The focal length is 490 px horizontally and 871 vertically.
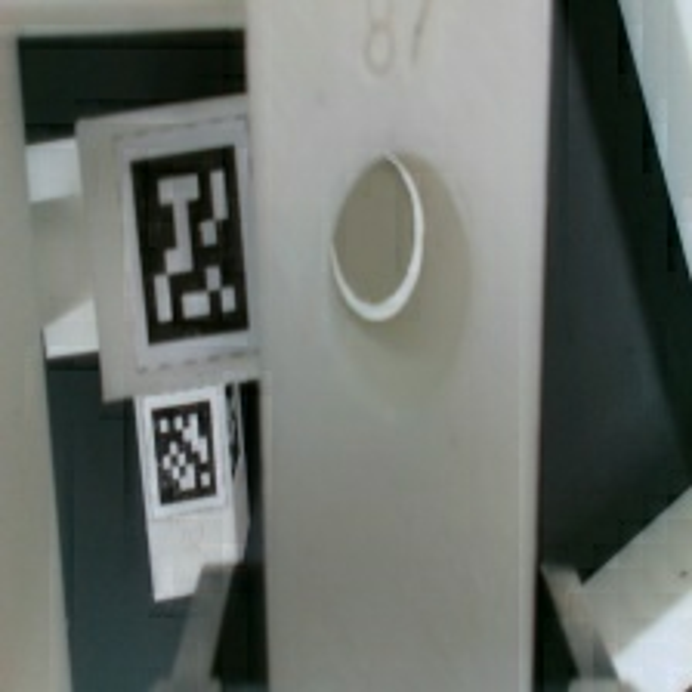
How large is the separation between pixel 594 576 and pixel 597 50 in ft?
0.392

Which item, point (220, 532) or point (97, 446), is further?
point (97, 446)

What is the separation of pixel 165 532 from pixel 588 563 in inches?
6.69

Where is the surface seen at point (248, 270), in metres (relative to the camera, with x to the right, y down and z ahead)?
(-0.020, -0.008, 0.095)

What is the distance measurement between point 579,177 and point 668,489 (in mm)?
83

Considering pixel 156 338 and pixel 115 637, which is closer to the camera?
pixel 156 338

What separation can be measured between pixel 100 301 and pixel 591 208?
0.172 meters

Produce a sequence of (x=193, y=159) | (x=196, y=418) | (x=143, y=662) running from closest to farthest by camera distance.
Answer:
(x=193, y=159) < (x=196, y=418) < (x=143, y=662)

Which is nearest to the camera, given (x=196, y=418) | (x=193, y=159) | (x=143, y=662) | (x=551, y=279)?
(x=193, y=159)

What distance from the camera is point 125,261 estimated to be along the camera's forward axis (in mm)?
96

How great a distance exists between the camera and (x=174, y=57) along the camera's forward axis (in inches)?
7.31

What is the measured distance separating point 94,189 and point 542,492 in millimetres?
177

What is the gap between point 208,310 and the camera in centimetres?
9.7

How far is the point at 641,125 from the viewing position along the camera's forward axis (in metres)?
0.186

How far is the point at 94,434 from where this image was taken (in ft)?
0.667

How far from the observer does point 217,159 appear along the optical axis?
0.306ft

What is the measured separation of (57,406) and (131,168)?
0.452ft

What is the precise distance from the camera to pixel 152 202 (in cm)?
9.5

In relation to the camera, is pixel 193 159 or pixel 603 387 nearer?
pixel 193 159

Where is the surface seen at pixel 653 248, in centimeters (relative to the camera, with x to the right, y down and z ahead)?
(11.8, -2.0, 19.1)

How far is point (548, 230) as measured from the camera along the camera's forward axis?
7.53 inches

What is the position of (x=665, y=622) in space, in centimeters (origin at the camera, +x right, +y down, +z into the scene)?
(11.2, 5.7, 17.4)

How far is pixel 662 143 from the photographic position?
18.0 cm
